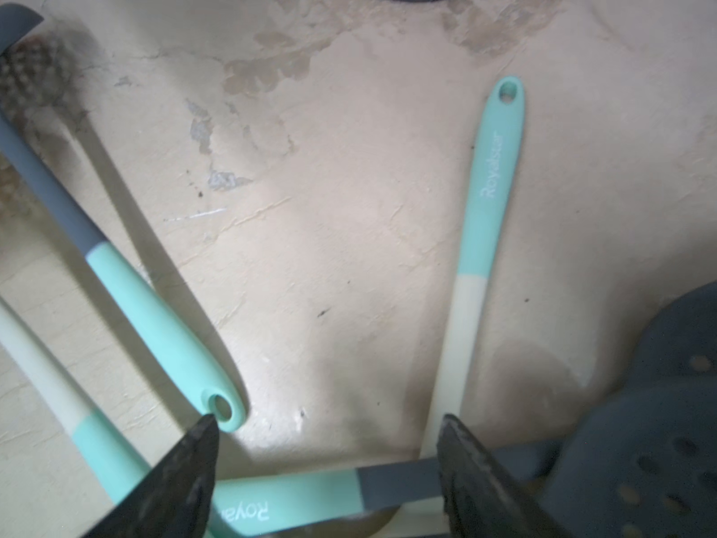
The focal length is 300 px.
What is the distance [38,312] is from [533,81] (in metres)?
0.323

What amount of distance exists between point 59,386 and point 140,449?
52 millimetres

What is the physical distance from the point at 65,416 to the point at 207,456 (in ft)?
0.302

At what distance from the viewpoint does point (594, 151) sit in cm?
17.9

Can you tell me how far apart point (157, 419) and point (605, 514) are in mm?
203

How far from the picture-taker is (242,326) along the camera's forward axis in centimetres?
16.2

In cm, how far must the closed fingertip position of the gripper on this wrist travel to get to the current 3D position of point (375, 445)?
6.5

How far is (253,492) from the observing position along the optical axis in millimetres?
130

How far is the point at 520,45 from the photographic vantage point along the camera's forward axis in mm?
192

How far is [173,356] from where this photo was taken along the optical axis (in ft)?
0.468

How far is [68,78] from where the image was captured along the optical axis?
0.195m

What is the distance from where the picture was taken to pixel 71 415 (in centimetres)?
12.0

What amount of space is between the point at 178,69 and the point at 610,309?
0.288 m

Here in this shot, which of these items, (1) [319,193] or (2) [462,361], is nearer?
(2) [462,361]

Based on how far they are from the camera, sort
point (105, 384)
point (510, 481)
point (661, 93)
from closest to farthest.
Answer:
point (510, 481) < point (105, 384) < point (661, 93)

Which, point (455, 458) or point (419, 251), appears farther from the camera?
point (419, 251)

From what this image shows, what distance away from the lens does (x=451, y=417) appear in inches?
3.83

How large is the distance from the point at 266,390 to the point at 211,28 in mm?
227

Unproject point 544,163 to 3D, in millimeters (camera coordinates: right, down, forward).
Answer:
(101, -54, 177)

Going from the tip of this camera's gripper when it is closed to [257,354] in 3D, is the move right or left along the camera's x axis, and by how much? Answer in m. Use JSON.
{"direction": "left", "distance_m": 0.046}

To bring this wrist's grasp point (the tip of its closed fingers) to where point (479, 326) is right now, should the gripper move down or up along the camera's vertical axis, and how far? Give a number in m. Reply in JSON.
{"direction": "up", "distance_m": 0.023}

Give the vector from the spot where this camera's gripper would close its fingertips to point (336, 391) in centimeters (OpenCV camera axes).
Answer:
(-0.3, 0.9, 6.0)

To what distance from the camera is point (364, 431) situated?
0.497 ft

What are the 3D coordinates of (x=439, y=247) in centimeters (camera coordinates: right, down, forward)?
(4.2, -1.1, 16.9)

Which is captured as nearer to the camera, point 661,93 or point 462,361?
point 462,361

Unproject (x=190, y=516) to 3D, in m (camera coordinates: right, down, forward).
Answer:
(-0.045, 0.061, 0.076)

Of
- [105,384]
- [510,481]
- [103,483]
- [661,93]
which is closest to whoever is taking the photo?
[510,481]
